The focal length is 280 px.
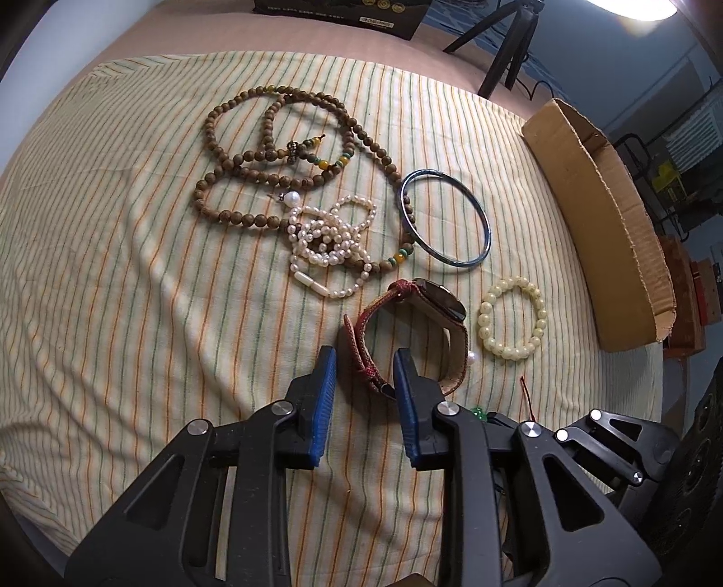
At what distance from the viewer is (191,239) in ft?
0.406

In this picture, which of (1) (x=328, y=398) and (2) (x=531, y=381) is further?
(2) (x=531, y=381)

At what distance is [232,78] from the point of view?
0.537ft

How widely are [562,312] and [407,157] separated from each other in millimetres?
169

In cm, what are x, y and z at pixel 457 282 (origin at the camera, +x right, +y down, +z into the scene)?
(5.6, -0.2, 15.8)

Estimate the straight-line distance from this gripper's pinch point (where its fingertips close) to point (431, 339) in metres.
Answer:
0.039

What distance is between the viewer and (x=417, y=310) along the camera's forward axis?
0.146 meters

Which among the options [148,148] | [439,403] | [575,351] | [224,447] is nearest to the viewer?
[224,447]

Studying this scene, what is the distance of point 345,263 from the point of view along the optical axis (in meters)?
0.143

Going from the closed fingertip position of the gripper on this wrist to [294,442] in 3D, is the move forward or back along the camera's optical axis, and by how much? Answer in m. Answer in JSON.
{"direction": "back", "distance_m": 0.065}

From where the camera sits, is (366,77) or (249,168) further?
(366,77)

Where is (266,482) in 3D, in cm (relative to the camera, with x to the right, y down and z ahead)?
(-2.0, 4.2, 4.6)

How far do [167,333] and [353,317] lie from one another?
0.094 meters

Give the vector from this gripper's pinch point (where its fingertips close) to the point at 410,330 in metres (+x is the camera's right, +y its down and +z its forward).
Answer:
(0.025, -0.011, 0.011)

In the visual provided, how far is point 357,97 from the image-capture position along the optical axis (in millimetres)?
189

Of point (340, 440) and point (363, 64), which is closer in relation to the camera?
point (340, 440)

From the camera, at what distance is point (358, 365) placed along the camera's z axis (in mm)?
123

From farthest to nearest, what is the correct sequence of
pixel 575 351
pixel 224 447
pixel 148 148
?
pixel 575 351, pixel 148 148, pixel 224 447

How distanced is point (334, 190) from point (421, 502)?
0.600ft

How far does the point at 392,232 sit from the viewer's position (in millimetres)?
156

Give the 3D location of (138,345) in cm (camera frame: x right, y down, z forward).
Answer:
(-11.1, 3.0, 10.2)

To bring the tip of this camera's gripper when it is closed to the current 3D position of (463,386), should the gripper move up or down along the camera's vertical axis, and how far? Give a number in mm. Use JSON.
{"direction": "down", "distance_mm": 22}

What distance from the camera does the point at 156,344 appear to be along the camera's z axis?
0.106m

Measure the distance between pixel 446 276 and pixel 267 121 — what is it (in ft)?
0.492

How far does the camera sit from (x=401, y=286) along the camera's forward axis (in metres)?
0.126

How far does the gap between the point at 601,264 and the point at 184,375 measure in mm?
309
